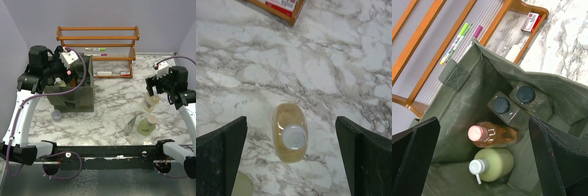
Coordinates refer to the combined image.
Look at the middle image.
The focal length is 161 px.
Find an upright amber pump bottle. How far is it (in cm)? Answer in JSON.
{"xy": [290, 138], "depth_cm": 19.1}
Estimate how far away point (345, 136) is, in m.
0.121
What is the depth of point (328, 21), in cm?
41.6
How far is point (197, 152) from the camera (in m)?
0.075
